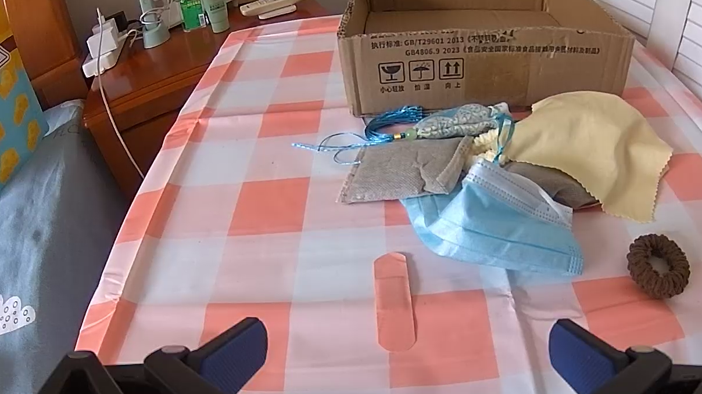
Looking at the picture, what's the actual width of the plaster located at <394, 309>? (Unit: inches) approximately 0.8 inches
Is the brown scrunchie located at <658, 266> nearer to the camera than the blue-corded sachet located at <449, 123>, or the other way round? the brown scrunchie
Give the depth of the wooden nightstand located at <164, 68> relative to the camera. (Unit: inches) approximately 24.2 inches
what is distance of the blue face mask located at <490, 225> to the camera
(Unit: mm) approximately 228 millimetres
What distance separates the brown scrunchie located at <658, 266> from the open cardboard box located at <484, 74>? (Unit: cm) approximately 20.3 centimetres
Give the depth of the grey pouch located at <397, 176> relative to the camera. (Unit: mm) approximately 290 millimetres
